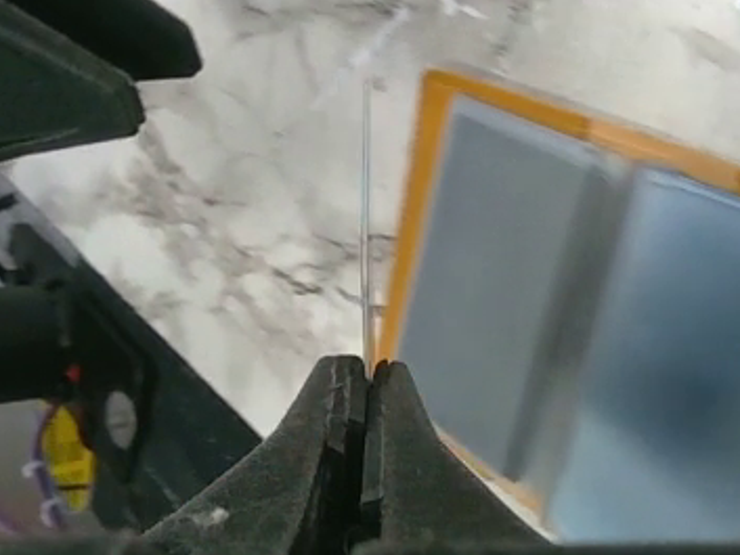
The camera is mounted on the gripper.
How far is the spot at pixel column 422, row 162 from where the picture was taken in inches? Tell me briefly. I'd estimate 10.2 in.
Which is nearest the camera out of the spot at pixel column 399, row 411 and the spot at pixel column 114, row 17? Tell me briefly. Looks like the spot at pixel column 399, row 411.
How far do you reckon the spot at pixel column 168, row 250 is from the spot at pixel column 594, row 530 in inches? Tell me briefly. It's about 10.0 in.
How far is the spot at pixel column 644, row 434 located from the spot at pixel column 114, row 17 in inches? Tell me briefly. About 6.3 in.
